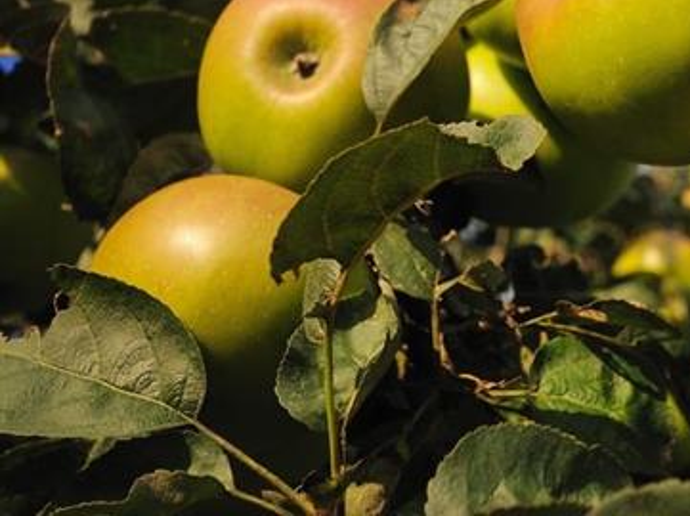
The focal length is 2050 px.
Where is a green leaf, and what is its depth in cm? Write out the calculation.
Pixel: (392, 184)
Edges: (272, 251), (530, 119)
Size in pixels = √((530 - 272)² + (251 - 119)²) = 290 px
Real size ≈ 6.5 cm
Depth = focal length × real size / size in pixels = 2050 × 6.5 / 290 = 45.9 cm
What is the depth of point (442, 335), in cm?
53.9
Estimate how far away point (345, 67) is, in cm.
53.8
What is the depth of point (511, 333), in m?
0.551
